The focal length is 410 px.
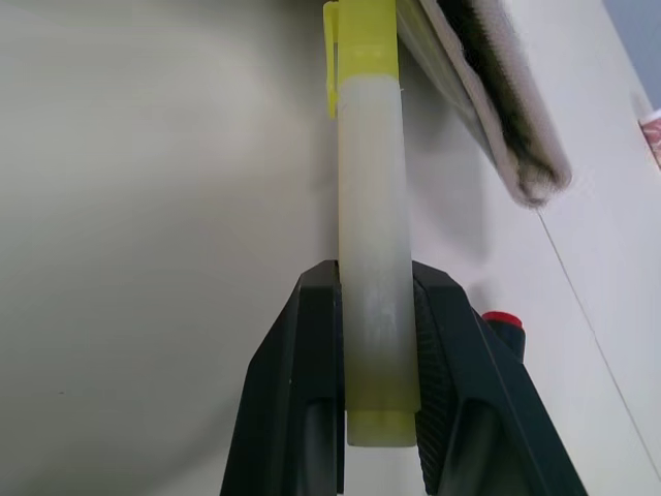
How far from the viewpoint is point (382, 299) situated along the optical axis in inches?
3.04

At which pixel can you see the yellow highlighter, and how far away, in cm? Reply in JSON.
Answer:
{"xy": [370, 196], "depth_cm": 8.5}

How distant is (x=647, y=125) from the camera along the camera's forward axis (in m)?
0.485

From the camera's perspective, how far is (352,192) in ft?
0.284

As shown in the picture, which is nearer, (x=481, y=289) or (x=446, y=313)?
(x=446, y=313)

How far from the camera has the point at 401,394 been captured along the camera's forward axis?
72 mm

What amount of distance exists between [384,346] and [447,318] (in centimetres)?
1.3

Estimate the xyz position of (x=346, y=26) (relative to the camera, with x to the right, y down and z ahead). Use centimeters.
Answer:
(0.5, -5.2, 9.6)

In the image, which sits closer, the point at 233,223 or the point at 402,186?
the point at 402,186

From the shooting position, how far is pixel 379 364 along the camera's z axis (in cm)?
7.3

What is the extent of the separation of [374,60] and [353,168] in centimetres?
2.8

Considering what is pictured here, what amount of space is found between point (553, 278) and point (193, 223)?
20.3cm

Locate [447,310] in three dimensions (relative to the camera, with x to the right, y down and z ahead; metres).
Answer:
(0.021, 0.011, 0.070)

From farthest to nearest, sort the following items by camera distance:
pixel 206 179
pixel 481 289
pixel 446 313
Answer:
1. pixel 481 289
2. pixel 206 179
3. pixel 446 313

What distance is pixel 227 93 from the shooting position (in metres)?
0.138

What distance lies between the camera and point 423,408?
70 millimetres

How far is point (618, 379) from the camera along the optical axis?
0.239 metres

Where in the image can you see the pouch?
[486, 93]

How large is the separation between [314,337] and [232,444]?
20mm
